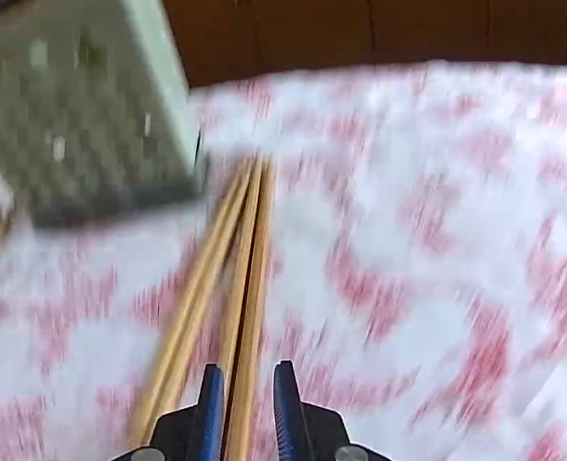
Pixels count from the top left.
Q: Which is nearest the camera out of point [347, 10] and point [321, 447]?
A: point [321, 447]
Q: How far back from the lens is point [510, 378]? I need it in centimetres.
A: 14.5 cm
Q: Is point [331, 323] located more distant from the camera compared to point [330, 7]? Return a boolean.
A: false
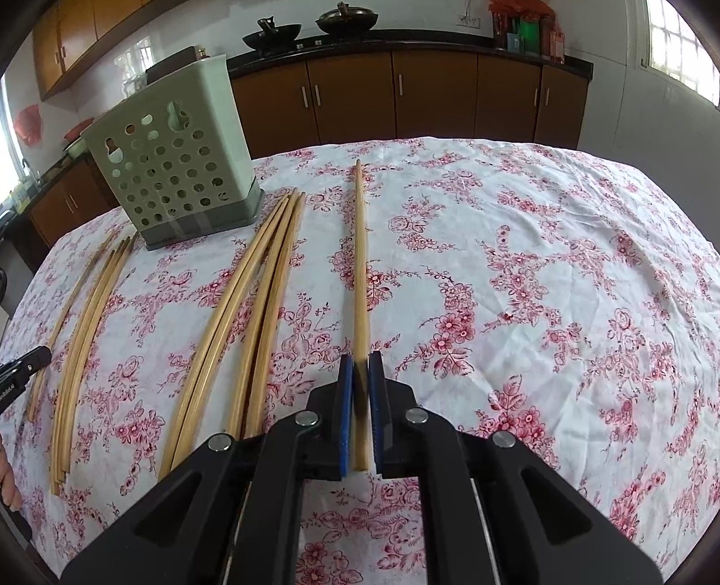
Q: Which is nearest the camera out of point [136, 327] and point [131, 212]?
A: point [136, 327]
Q: How far back from the lens is point [375, 59]? I need it in centimetres.
A: 90.1 cm
Q: Is point [282, 194] located more distant from the camera compared to point [409, 456]? Return a boolean.
A: true
